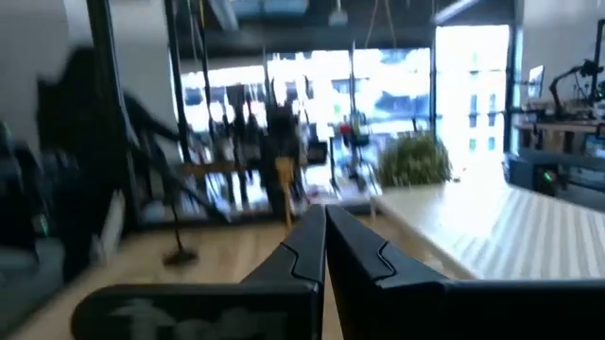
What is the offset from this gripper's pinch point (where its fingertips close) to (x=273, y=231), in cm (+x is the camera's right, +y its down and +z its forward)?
(-7.3, 12.8, 59.6)

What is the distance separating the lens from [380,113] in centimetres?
361.9

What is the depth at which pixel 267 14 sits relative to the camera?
325.6cm

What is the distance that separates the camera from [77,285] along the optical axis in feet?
1.71

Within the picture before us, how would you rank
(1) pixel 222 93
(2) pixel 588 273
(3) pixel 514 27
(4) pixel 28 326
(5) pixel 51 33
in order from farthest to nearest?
(3) pixel 514 27 > (1) pixel 222 93 > (5) pixel 51 33 > (4) pixel 28 326 > (2) pixel 588 273

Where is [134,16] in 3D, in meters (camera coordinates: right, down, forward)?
(-1.399, -1.275, 2.559)

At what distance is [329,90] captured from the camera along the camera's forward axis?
3.50m

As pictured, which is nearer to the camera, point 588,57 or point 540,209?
point 540,209

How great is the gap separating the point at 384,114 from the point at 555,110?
1822 mm

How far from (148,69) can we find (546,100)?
13.587 ft

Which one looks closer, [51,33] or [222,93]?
[51,33]

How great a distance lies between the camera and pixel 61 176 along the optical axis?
0.76 meters

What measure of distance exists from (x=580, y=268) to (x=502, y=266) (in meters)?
0.05

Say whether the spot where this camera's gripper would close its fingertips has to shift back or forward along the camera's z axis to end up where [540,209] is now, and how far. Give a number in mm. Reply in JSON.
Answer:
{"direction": "forward", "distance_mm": 254}

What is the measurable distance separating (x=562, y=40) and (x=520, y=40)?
1.290 feet

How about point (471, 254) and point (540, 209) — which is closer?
point (471, 254)

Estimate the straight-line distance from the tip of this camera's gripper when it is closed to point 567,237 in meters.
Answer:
0.30

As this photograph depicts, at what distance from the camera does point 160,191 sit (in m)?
0.79

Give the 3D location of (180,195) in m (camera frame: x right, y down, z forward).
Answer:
(-0.286, 0.066, 0.726)

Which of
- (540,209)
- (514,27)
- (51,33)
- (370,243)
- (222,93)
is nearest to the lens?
(370,243)

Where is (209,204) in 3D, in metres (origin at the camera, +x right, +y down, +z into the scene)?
(-0.223, 0.089, 0.748)

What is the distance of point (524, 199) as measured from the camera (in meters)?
0.40

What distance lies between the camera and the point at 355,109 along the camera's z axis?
3.59m

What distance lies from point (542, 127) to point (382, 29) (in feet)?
6.49

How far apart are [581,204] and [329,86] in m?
2.75

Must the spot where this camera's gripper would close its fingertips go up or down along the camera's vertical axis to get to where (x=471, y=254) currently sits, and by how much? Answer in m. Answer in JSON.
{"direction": "down", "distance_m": 0.057}

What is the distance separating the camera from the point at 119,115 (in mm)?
687
